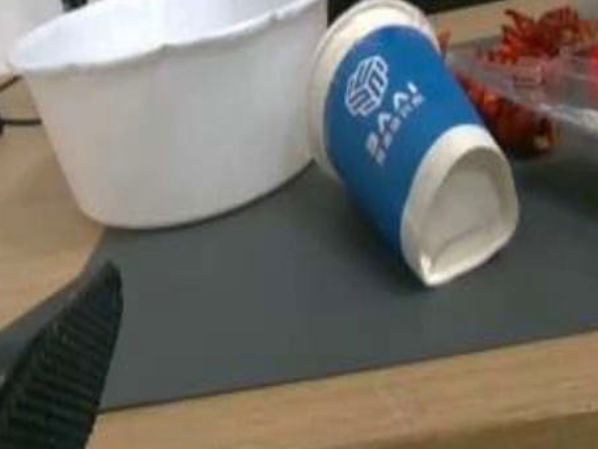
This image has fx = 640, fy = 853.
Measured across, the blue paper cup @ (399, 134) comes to 3 inches.
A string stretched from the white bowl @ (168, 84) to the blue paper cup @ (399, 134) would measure 5 inches.
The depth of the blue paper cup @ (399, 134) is 12 inches.
